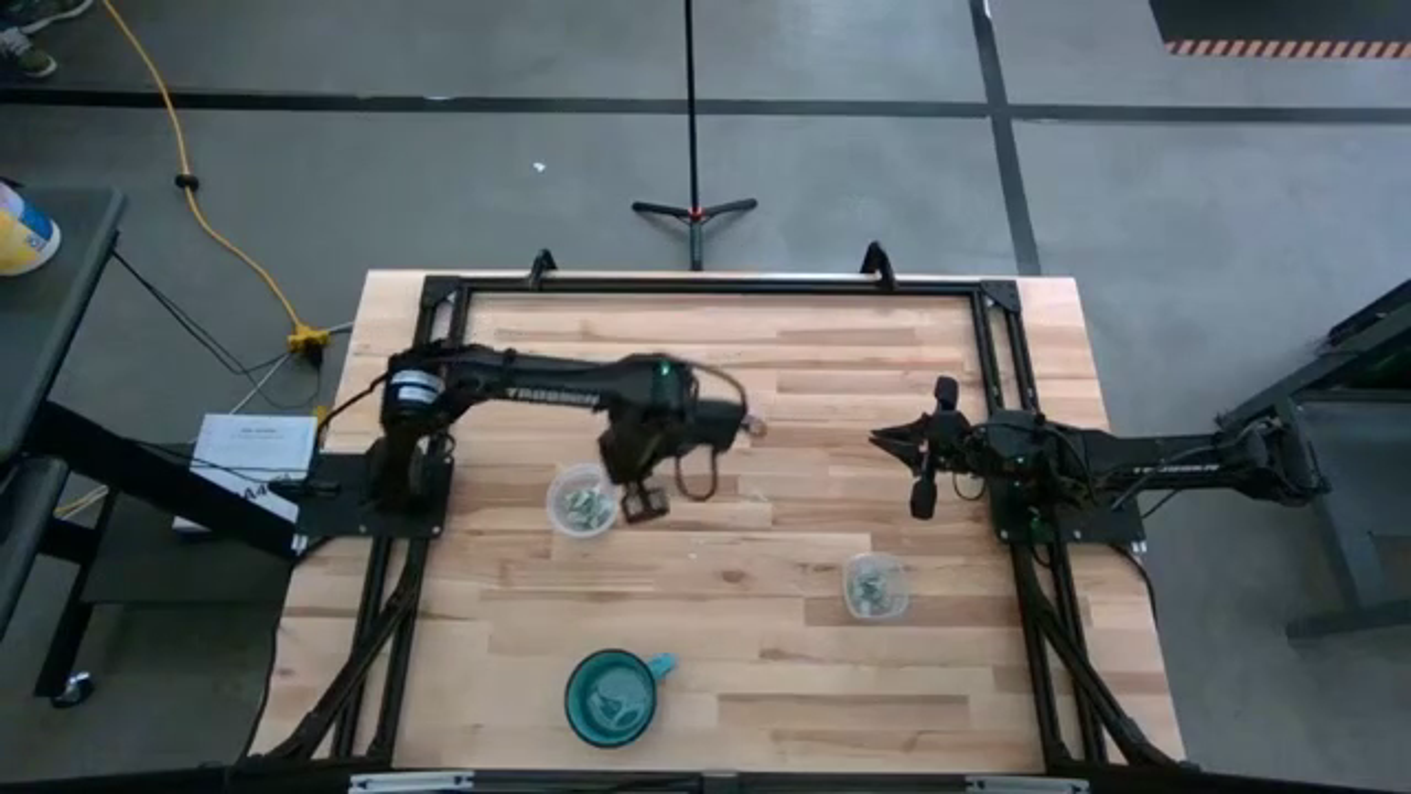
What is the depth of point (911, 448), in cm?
92.0
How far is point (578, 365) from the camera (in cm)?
70.8
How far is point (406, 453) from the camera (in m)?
0.827
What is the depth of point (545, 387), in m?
0.688
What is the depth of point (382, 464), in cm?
85.6
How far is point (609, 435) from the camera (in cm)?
86.4
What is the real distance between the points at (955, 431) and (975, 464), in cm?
5.8
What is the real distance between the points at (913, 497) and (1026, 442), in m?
0.153
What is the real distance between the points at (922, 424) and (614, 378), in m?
0.443
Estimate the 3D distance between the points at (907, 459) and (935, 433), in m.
0.099
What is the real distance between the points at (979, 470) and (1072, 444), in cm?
11.2
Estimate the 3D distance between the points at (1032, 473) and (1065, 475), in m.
0.045
